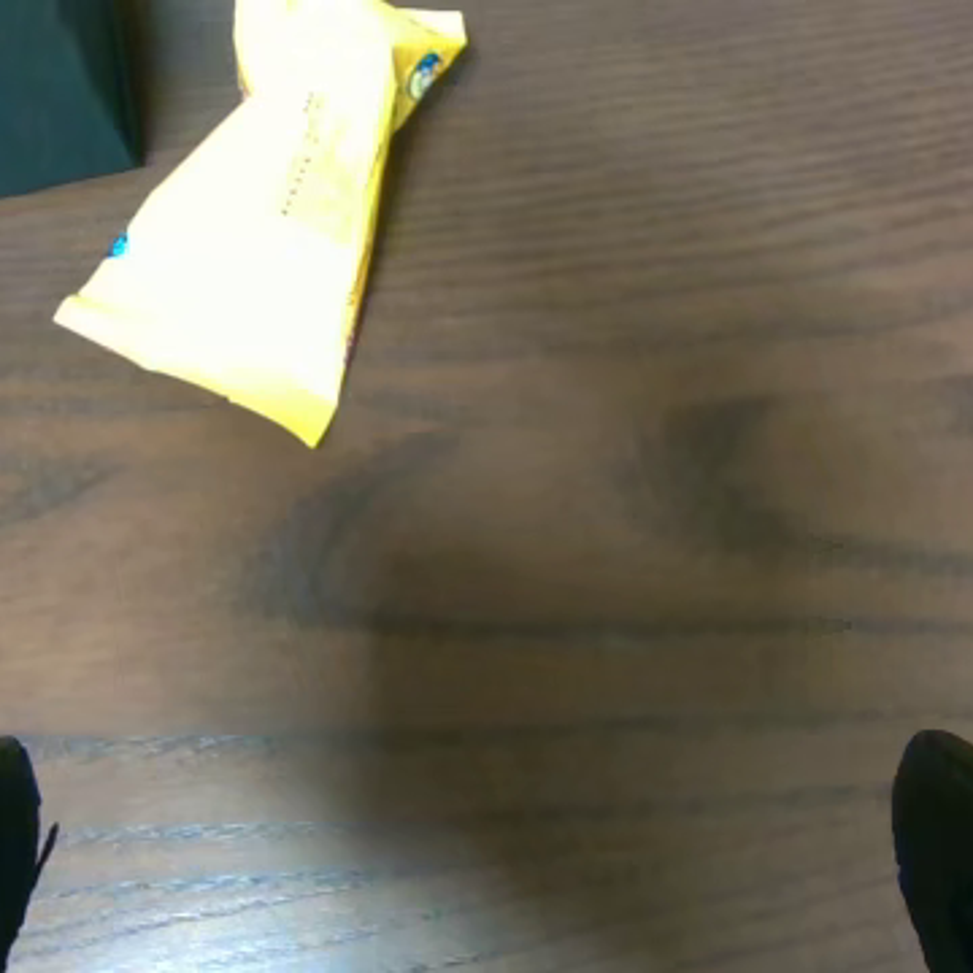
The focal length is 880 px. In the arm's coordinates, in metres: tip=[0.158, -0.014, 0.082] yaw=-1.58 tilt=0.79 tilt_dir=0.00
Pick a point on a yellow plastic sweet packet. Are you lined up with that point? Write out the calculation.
Yellow plastic sweet packet: at (222, 295)
Where the gripper would land, going straight down: (455, 807)
Offset right in the image: about -0.055 m
Offset up in the image: about 0.110 m
Image right, in the arm's axes = (cos(yaw), sin(yaw)) = (cos(-1.58), sin(-1.58)) = (-0.009, -1.000)
Image up, in the arm's axes = (-sin(yaw), cos(yaw)) = (1.000, -0.009)
Move = offset right * image right + offset up * image up = -0.055 * (-0.009, -1.000) + 0.110 * (1.000, -0.009) = (0.110, 0.054) m
Target = tip + move = (0.158, -0.014) + (0.110, 0.054) = (0.268, 0.040) m
Length of the move = sqrt(0.110^2 + 0.054^2) = 0.123 m
Lined up (within 0.02 m)? 0.123 >= 0.02, so no
